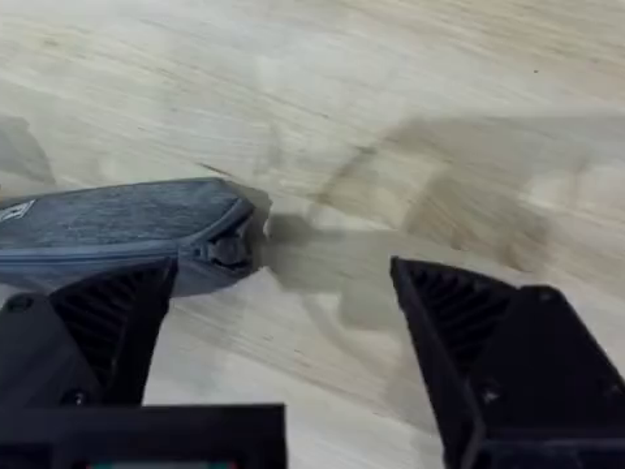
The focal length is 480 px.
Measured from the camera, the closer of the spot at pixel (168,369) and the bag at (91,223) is the bag at (91,223).
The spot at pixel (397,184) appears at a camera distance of 0.351 m.
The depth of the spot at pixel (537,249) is 0.343 m.
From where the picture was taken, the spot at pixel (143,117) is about 0.372 m away.
